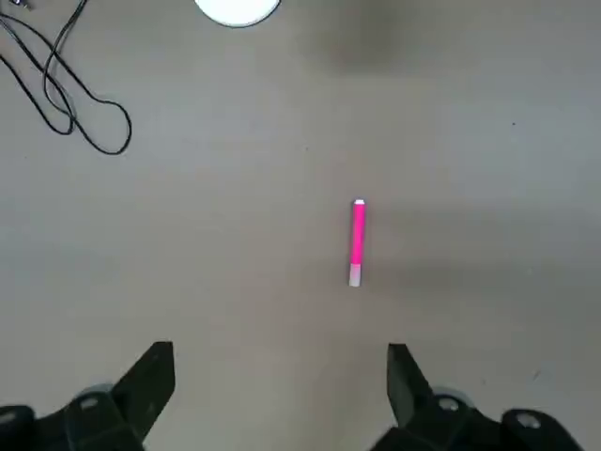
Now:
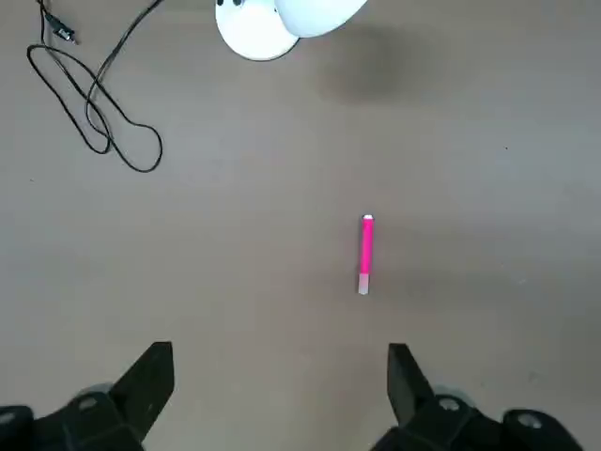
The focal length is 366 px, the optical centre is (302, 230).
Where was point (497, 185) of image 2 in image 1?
[503, 165]
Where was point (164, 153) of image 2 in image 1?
[134, 133]
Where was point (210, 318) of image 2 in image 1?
[190, 314]
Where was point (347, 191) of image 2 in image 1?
[337, 173]
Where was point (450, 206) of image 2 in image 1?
[451, 189]
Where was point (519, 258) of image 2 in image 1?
[527, 246]
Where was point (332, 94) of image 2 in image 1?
[319, 64]
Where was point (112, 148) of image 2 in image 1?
[75, 129]
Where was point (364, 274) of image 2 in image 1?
[356, 265]
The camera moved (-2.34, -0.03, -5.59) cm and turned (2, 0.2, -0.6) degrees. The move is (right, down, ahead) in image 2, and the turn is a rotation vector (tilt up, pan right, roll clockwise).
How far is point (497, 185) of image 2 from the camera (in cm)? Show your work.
Match in image 1: (503, 165)
Lens distortion: small
With the camera's turn undone = (503, 165) rotated by (-2, -0.2, 0.6) degrees = (501, 180)
Parallax in y = 180 - 185 = -5 px, too small to triangulate
Depth by eye ≈ 58.8 cm
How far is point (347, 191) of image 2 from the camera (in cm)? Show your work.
Match in image 1: (337, 173)
Lens distortion: small
With the camera's turn undone = (337, 173) rotated by (-2, -0.2, 0.6) degrees = (336, 186)
Parallax in x = 336 - 347 = -11 px
Pixels from centre = 336 - 302 = 34 px
Depth = (focal length * move right - pixels from centre * move ahead) / parallax = (366 * (-2.34) - 34 * (-5.59)) / (-11) = (-856.44 - (-190.06)) / (-11) = -666.38 / (-11) = 60.6 cm
